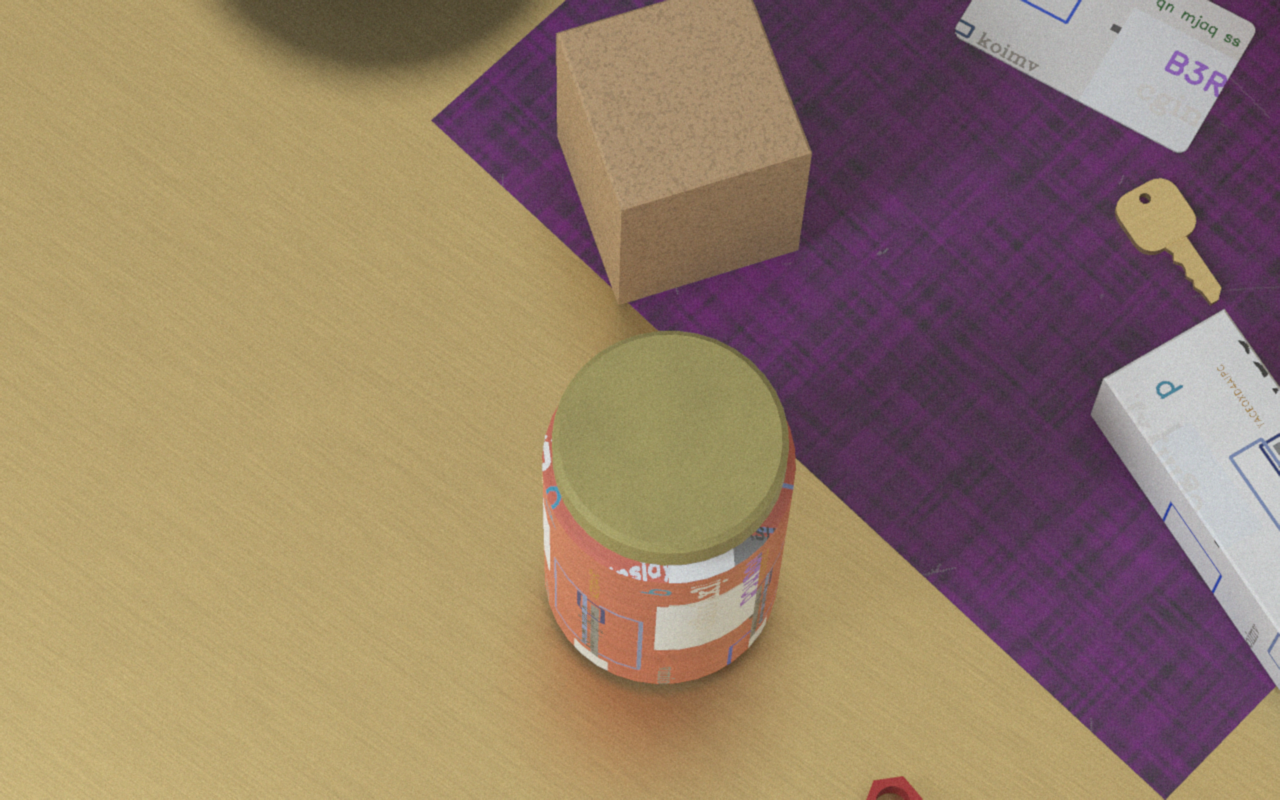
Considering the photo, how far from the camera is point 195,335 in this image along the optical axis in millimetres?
1224

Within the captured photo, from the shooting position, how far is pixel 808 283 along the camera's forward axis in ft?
4.05

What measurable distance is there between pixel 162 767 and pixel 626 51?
26.1 cm

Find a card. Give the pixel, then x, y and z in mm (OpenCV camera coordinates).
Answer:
(1119, 55), at (158, -113, 1263)

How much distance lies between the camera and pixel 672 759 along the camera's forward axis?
3.862 feet

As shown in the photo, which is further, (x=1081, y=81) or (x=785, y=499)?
(x=1081, y=81)

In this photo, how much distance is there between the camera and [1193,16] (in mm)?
1269

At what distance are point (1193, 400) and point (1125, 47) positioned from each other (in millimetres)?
141

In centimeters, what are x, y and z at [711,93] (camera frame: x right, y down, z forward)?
(2.2, -9.4, 117.1)

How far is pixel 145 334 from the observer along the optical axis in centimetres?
122.4

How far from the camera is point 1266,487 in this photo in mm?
1176

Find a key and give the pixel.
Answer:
[1166, 231]

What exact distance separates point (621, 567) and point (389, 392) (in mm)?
160

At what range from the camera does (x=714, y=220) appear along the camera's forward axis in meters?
1.19

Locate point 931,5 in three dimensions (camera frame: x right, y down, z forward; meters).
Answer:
(0.096, -0.130, 1.269)

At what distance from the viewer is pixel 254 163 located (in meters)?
1.25

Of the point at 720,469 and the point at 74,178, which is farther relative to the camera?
the point at 74,178

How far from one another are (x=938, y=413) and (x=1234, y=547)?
0.11 metres

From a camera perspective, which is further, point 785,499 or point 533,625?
point 533,625
